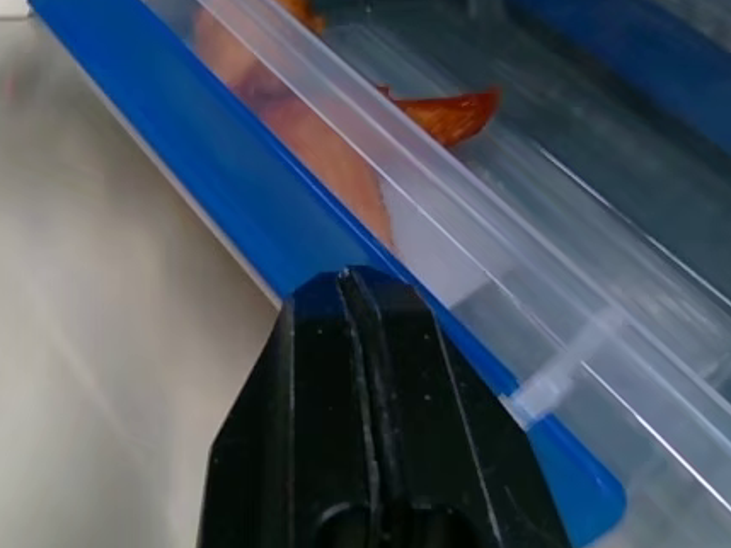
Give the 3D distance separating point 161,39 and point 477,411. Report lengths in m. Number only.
0.112
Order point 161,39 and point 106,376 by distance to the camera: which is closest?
point 161,39
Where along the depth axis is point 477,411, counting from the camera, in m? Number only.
0.066
